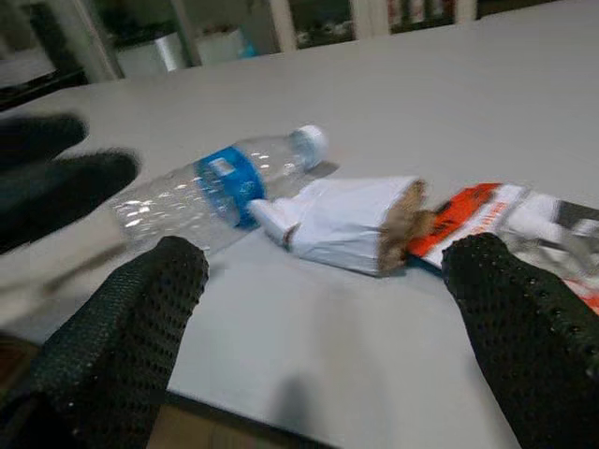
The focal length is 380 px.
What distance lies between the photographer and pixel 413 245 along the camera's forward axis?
191mm

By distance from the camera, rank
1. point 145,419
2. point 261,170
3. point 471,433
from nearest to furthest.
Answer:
point 145,419, point 471,433, point 261,170

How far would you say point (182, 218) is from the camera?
0.787ft

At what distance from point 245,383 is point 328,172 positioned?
6.77 inches

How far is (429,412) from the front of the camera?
0.440 ft

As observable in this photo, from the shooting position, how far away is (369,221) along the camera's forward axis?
0.619 ft

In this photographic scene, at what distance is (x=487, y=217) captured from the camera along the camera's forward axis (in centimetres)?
19.4

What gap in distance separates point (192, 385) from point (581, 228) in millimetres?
191

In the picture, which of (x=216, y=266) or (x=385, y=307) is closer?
(x=385, y=307)

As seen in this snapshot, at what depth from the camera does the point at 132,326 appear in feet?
0.213

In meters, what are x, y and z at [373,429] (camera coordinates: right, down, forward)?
(0.028, 0.076, 0.133)

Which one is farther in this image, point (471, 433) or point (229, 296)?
point (229, 296)

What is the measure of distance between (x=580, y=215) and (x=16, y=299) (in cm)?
33.3

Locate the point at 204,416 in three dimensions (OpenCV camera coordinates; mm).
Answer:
(-39, 86, 162)

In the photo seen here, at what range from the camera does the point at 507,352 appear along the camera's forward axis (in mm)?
75

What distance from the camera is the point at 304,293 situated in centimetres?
19.6

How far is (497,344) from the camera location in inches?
3.07

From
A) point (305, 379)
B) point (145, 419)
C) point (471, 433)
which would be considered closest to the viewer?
point (145, 419)

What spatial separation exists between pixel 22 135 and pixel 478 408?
0.758ft

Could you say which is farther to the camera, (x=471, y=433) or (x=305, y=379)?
(x=305, y=379)

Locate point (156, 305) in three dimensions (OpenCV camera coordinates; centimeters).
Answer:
(-2.7, 1.7, 7.4)

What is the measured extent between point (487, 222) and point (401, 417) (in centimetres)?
10.9
